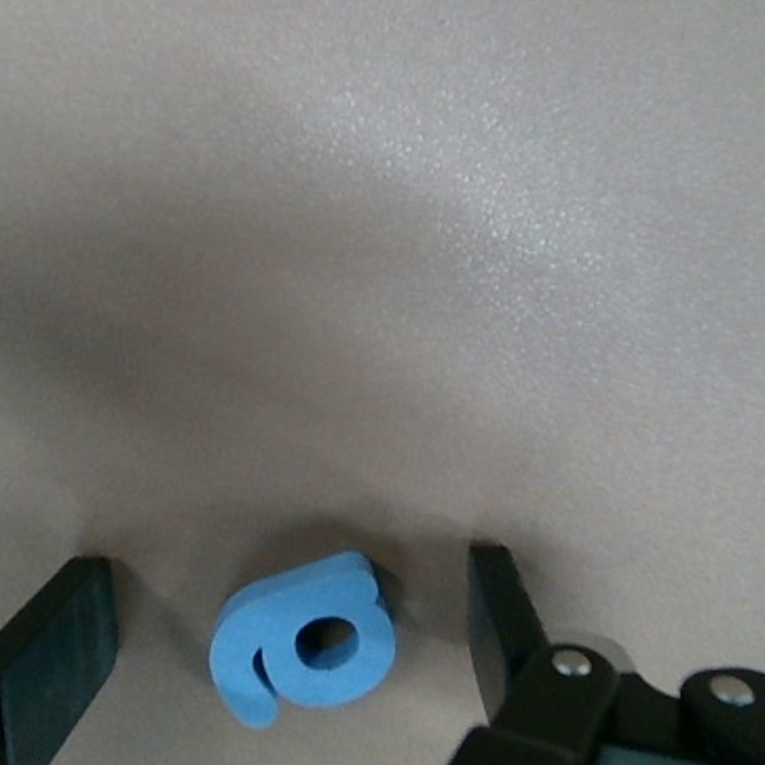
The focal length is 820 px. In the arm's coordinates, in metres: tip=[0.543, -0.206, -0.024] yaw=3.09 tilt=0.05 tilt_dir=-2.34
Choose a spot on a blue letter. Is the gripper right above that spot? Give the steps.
Blue letter: at (303, 643)
Going straight down, the gripper lands at: (289, 611)
Gap right in the picture ≈ 0.003 m
Gap up in the picture ≈ 0.004 m
Picture right, in the arm's axes = (cos(yaw), sin(yaw)) = (cos(3.09), sin(3.09)) = (-0.999, 0.052)
Picture up, in the arm's axes = (-sin(yaw), cos(yaw)) = (-0.052, -0.999)
Move = gap right × picture right + gap up × picture up = 0.003 × (-0.999, 0.052) + 0.004 × (-0.052, -0.999) = (-0.003, -0.004) m
Goal = tip + move = (0.543, -0.206) + (-0.003, -0.004) = (0.540, -0.210) m
Length of the move = √((-0.003)² + (-0.004)²) = 0.005 m
Lined up (within 0.02 m)? 0.005 < 0.02, so yes
